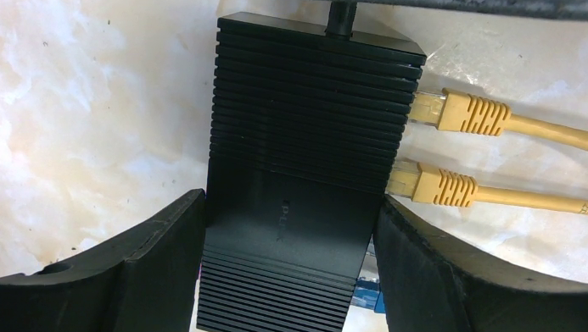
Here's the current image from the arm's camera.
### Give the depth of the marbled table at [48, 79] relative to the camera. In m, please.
0.159 m.

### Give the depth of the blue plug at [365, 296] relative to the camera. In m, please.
0.164 m.

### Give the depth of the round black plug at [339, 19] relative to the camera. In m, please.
0.110 m.

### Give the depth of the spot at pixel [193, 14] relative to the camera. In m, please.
0.139 m.

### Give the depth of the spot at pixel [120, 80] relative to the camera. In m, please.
0.155 m.

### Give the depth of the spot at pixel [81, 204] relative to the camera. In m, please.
0.186 m.

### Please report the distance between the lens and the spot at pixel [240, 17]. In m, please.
0.115 m.

